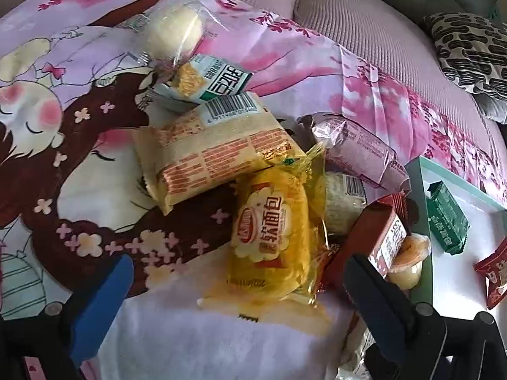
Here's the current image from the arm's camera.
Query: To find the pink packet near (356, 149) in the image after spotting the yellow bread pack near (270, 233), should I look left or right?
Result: right
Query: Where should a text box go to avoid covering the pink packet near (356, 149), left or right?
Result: left
